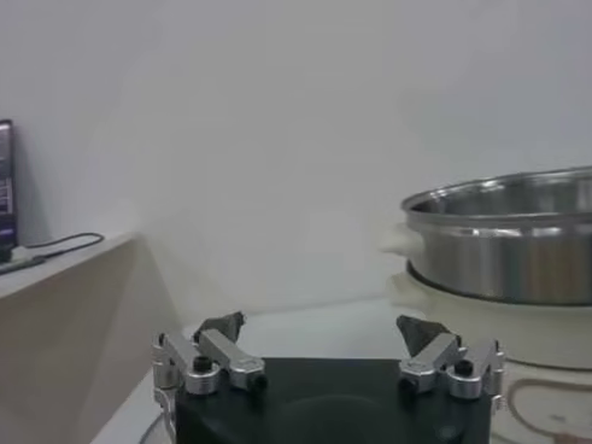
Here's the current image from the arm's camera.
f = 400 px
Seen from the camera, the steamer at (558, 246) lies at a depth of 0.296 metres.
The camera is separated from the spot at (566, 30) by 0.671 metres.
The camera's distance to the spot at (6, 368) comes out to 0.878 metres.
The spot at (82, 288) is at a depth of 0.832 metres.
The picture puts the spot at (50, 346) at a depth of 0.860 metres.
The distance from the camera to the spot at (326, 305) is 0.768 metres.
